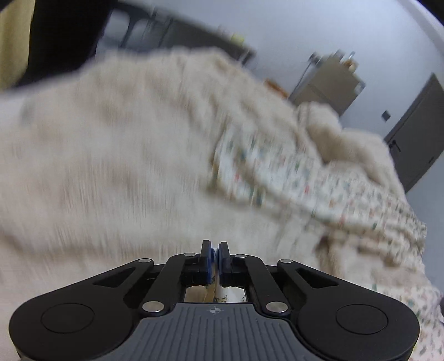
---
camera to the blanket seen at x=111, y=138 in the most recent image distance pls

The distance between the lens and the blanket seen at x=111, y=138 in the most recent image is 9.3 inches.

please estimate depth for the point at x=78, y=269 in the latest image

The range from the camera to the point at x=78, y=269 in the latest image is 5.4 inches.

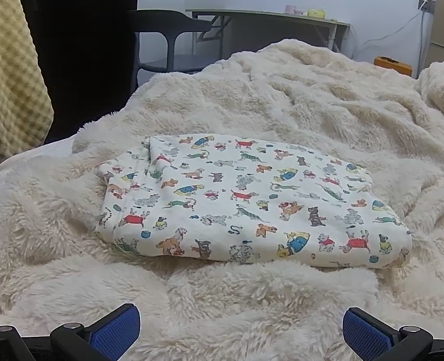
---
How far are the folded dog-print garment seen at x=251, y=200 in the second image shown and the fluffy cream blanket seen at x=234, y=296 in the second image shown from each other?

A straight line from the folded dog-print garment seen at x=251, y=200 in the second image shown to the fluffy cream blanket seen at x=234, y=296 in the second image shown would be 4.5 inches long.

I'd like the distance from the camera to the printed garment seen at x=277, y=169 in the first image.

As far as I can tell, the printed garment seen at x=277, y=169 in the first image is 16.7 inches from the camera.

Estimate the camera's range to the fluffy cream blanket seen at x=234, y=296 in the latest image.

Looking through the camera, the fluffy cream blanket seen at x=234, y=296 in the latest image is about 8.6 inches away.

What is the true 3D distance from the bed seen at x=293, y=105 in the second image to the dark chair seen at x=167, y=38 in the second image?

Measured in 3D, the distance from the bed seen at x=293, y=105 in the second image to the dark chair seen at x=167, y=38 in the second image is 37.6 inches.

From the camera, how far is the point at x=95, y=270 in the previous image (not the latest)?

In camera coordinates, the point at x=95, y=270 in the previous image (not the latest) has a depth of 5.7 inches.

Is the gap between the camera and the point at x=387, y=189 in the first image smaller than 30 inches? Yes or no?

yes

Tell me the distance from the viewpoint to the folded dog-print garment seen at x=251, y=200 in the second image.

As far as I can tell, the folded dog-print garment seen at x=251, y=200 in the second image is 12.2 inches from the camera.

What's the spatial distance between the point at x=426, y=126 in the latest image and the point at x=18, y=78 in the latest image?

Between the point at x=426, y=126 in the latest image and the point at x=18, y=78 in the latest image, the distance is 42.7 inches.

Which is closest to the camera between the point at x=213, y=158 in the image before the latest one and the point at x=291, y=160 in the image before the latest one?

The nearer to the camera, of the point at x=213, y=158 in the image before the latest one and the point at x=291, y=160 in the image before the latest one, is the point at x=213, y=158 in the image before the latest one.

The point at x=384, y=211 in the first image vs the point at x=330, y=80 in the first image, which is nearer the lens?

Looking at the point at x=384, y=211 in the first image and the point at x=330, y=80 in the first image, what sits nearer the lens is the point at x=384, y=211 in the first image.

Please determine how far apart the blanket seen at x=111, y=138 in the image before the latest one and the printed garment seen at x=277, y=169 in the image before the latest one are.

Measured in 3D, the distance from the blanket seen at x=111, y=138 in the image before the latest one to the printed garment seen at x=277, y=169 in the image before the latest one is 12.8 inches.

